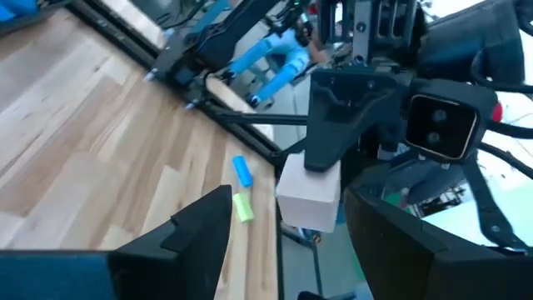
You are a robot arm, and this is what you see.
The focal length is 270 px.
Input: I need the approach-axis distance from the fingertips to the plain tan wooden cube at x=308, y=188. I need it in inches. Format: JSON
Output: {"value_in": 1.3}
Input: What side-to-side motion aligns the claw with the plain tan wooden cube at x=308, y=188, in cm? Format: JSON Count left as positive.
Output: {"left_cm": -1.1}
